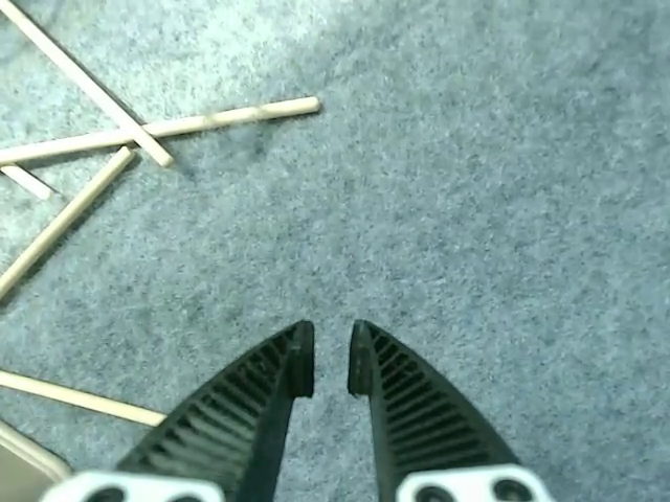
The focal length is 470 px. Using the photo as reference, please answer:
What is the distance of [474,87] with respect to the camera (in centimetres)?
18.2

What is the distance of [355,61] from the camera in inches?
7.47

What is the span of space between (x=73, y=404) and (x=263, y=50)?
0.17 meters

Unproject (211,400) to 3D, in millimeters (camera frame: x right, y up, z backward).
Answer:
(-27, -30, -96)

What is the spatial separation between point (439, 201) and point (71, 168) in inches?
6.26

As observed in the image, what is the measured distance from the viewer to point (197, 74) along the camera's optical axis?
0.20 metres

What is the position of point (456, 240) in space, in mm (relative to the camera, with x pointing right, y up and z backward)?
(43, 5, -183)

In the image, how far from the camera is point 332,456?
0.621ft

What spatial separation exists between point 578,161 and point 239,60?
0.14m

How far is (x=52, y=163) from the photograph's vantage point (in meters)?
0.21

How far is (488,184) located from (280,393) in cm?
11.8

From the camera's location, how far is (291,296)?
0.630 ft

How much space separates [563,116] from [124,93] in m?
0.18

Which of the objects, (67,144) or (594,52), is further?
(67,144)

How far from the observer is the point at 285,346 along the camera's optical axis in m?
0.12

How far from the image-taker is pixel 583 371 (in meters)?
0.18

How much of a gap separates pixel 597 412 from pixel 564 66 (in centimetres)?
12.9

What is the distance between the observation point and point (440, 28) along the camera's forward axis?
0.18 meters

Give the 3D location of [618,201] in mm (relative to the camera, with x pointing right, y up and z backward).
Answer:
(100, 19, -175)

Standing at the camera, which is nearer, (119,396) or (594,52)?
(594,52)
